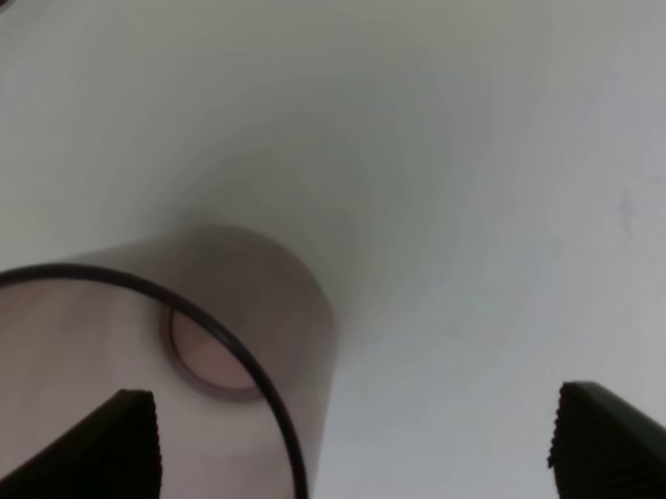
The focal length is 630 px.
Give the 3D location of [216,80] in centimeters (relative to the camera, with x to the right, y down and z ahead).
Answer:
(-3.6, -5.1, 18.8)

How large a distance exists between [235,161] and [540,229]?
9.3cm

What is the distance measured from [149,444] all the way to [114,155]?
0.105 metres

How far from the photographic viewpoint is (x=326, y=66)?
0.185 metres

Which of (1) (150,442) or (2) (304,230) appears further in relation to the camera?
(2) (304,230)

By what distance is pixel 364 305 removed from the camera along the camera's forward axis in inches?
7.58

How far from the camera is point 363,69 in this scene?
0.185m

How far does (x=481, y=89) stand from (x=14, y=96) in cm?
13.9

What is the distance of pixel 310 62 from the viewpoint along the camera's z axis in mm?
186

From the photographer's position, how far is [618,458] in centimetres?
9.8

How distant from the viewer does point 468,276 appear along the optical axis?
0.622 feet

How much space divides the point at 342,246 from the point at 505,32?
7.7 cm

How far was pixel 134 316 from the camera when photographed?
19.7 centimetres

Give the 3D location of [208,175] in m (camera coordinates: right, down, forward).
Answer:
(-0.039, -0.023, 0.191)

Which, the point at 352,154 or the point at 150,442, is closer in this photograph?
the point at 150,442

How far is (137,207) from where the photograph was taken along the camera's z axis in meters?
0.194

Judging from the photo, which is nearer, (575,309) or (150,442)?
(150,442)

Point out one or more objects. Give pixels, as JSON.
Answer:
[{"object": "cup", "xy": [224, 344]}]
